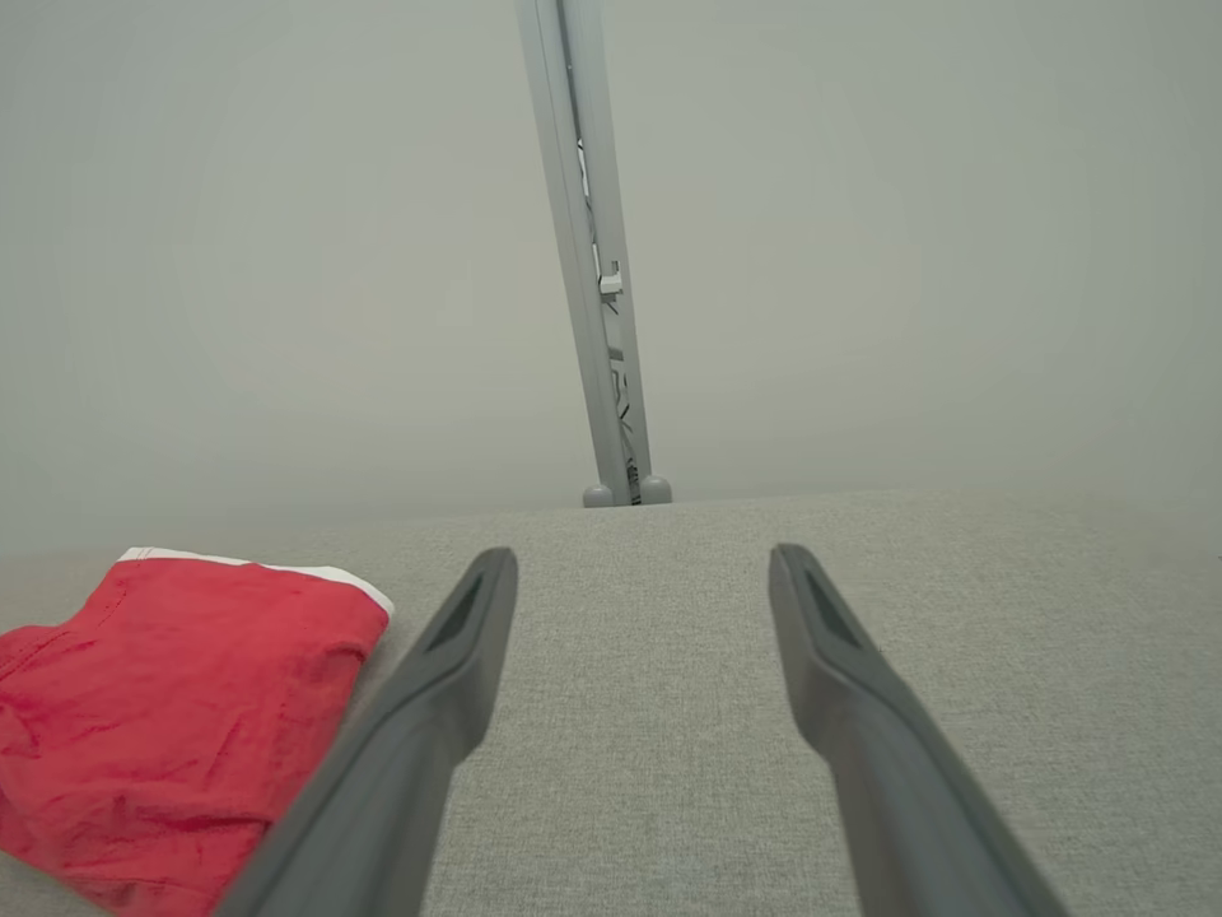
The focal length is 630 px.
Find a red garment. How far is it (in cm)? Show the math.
Position in the image: (111, 740)
Opposite edges: (19, 858), (214, 559)
Span in pixels = sqrt((214 - 19)**2 + (858 - 559)**2) = 357 px
Real span ~ 14.9 cm
Depth = focal length * real span / span in pixels = 630 * 14.9 / 357 = 26.3 cm
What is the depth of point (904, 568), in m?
0.377
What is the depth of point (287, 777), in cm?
25.7
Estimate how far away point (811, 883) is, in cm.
22.2
